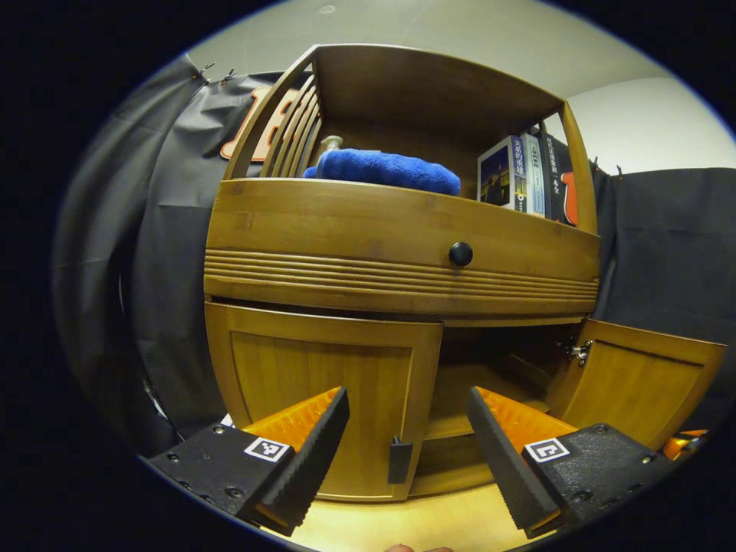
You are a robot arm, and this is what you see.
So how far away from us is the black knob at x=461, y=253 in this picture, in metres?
Depth: 0.219 m.
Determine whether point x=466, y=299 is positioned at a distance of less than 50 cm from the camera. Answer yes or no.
yes
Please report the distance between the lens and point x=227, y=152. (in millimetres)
Around 502 mm.
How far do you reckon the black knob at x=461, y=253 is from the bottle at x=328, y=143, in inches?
16.0 in
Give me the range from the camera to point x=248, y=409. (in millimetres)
Approximately 242 mm.
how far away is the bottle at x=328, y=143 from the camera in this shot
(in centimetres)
I'd estimate 44.2 cm.
